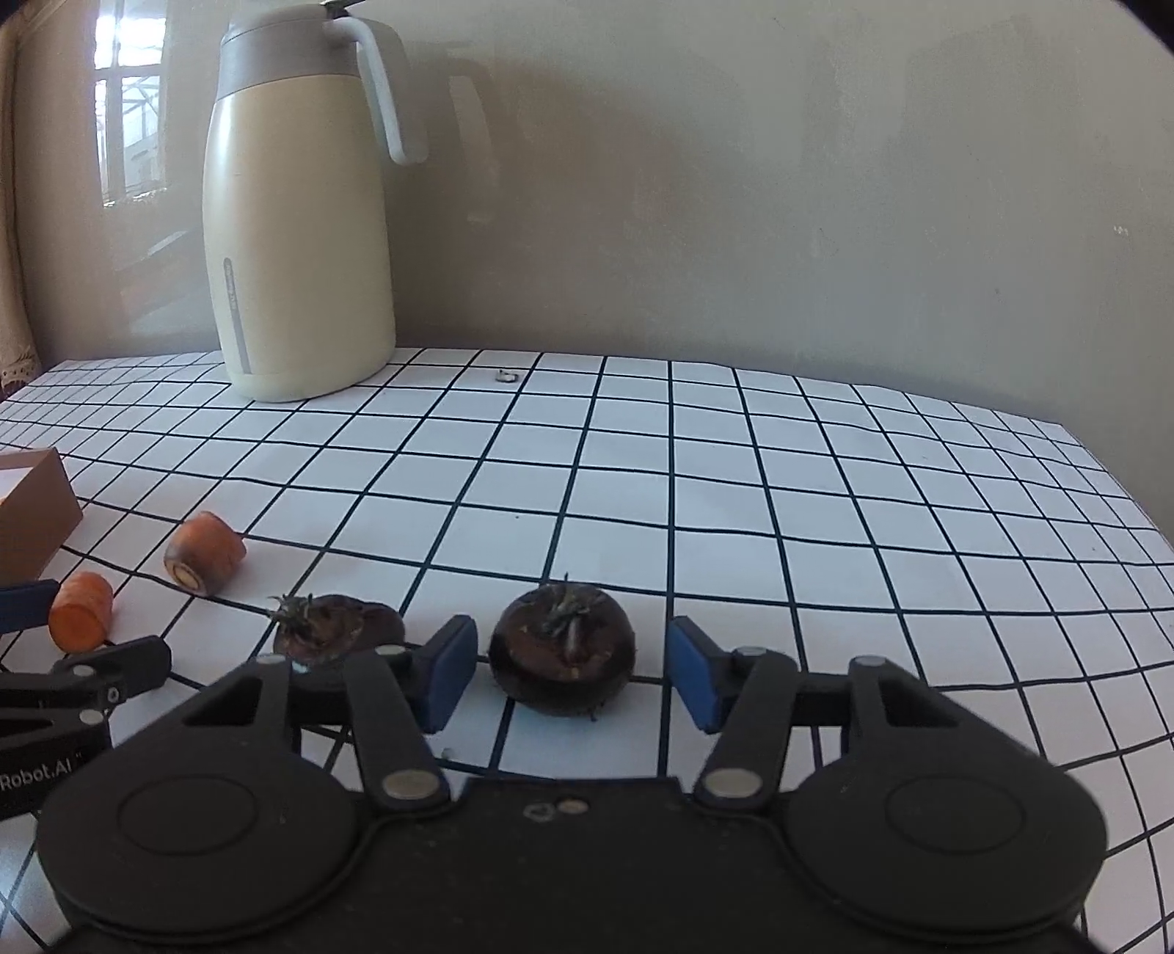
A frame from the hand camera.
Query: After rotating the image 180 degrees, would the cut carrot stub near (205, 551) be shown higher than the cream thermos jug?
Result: yes
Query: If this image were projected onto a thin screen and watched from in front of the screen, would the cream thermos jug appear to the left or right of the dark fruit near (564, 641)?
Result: left
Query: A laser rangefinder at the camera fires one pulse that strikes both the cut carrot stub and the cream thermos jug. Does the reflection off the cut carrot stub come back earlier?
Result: yes
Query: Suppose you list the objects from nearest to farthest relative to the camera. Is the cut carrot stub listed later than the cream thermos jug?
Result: no
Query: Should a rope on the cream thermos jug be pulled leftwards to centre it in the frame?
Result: no
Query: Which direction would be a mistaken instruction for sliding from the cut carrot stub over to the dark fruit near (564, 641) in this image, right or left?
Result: left
